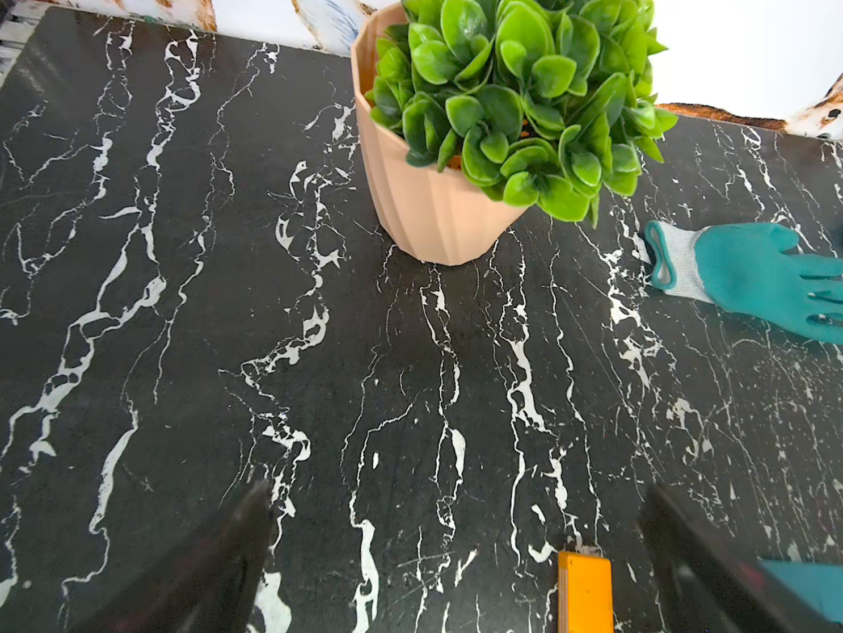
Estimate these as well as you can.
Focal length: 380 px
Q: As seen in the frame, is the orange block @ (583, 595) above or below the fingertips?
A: In the frame, the orange block @ (583, 595) is below the fingertips.
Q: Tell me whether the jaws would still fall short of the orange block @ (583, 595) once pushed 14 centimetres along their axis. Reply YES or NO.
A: NO
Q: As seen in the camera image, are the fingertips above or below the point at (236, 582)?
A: The fingertips appear above the point at (236, 582) in the camera image.
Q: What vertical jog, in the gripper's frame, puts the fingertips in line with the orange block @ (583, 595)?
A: It's 16.2 centimetres down in the gripper's frame.
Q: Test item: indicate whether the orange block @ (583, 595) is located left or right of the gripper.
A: Right, judging by the image.
